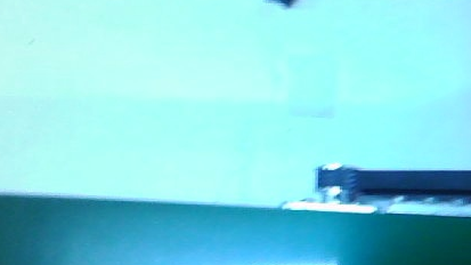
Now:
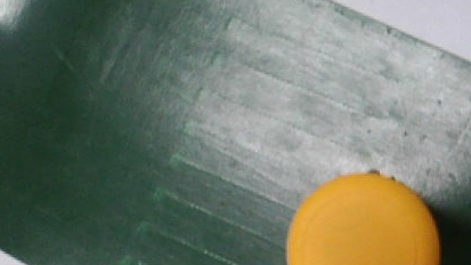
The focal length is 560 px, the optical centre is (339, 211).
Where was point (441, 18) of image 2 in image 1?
[33, 158]
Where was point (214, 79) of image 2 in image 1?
out of view
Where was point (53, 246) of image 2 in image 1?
out of view
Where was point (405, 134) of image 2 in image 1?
out of view
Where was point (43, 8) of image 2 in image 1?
out of view
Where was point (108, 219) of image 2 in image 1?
out of view
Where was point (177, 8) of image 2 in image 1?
out of view
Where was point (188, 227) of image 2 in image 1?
out of view
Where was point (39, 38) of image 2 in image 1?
out of view
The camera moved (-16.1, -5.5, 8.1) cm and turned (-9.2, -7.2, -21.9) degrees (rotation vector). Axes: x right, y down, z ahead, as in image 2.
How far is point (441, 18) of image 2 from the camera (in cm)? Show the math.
Same point in image 1: (33, 158)
Lens distortion: small
Corrected for the turn = (33, 158) rotated by (9.2, 7.2, 21.9) degrees = (164, -25)
Disparity in x = 164 − 441 = -277 px
Pixels from centre = 164 − 339 = -175 px
Depth = (focal length × move right − pixels from centre × move ahead) ÷ disparity = (560 × (-16.1) − (-175) × 8.1) ÷ (-277) = (-9016 − (-1417.5)) ÷ (-277) = -7598.5 ÷ (-277) = 27.4 cm
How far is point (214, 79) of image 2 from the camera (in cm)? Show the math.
Same point in image 1: out of view, so can't triangulate
Depth by eye ≈ 22.3 cm
